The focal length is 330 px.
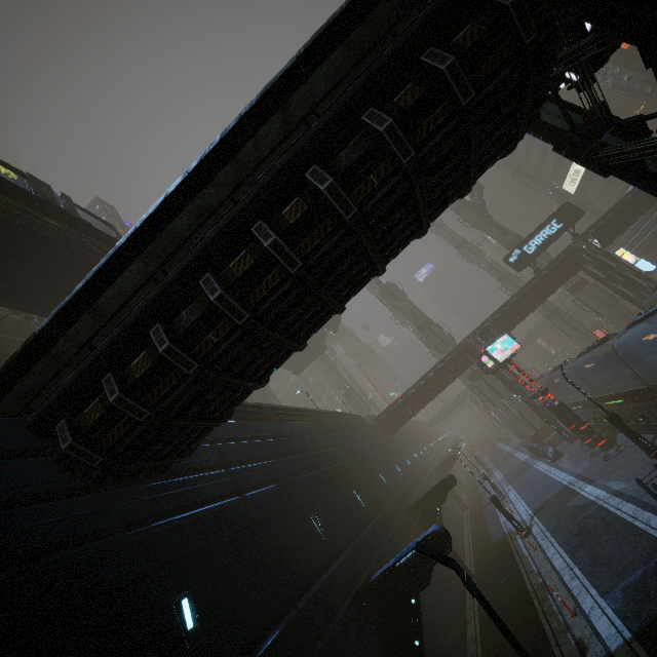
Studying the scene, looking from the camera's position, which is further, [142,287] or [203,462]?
[203,462]

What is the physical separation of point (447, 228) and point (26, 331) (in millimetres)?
57720

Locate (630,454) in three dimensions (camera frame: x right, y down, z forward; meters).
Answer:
(16.74, 6.96, 18.19)

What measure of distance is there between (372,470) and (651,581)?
14.1m

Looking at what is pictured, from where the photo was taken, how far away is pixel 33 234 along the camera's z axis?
14.3 metres

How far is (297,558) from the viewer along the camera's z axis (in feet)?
33.1

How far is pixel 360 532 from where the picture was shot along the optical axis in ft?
49.3

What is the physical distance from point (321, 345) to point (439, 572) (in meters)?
31.2

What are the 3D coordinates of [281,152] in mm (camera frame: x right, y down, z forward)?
(-880, -3316, 6188)

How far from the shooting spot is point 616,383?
22406mm

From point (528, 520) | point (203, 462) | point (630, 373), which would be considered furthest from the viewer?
point (630, 373)

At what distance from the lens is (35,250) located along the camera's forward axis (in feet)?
48.4

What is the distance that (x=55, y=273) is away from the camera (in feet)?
52.3

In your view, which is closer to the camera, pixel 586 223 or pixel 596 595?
pixel 596 595

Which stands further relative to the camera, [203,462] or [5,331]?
[5,331]

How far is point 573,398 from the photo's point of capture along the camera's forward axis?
31078 mm

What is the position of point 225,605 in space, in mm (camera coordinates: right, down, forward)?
(-2268, 6083, 7223)

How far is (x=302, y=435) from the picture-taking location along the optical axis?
17.0 metres

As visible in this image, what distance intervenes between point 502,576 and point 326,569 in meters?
11.8

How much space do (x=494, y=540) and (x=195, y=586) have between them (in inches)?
883

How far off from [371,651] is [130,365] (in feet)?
33.7

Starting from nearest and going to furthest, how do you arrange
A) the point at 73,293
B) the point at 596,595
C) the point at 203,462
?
the point at 73,293
the point at 203,462
the point at 596,595

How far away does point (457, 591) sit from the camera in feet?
59.6
